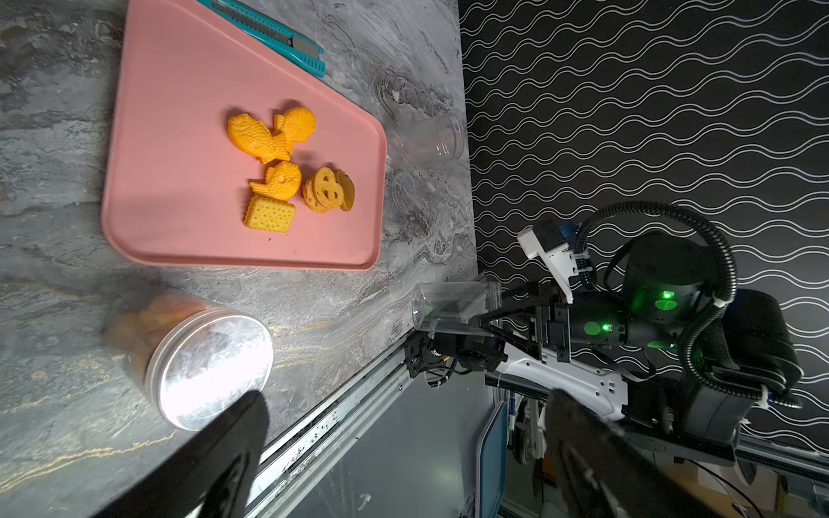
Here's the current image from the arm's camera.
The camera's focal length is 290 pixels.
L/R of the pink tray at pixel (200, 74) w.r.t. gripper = left
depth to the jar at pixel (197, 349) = 165 millimetres
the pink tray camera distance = 265 millimetres
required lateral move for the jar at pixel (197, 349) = left
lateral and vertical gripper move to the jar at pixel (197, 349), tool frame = 120 millimetres left, then 36 millimetres down
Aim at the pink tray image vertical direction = up
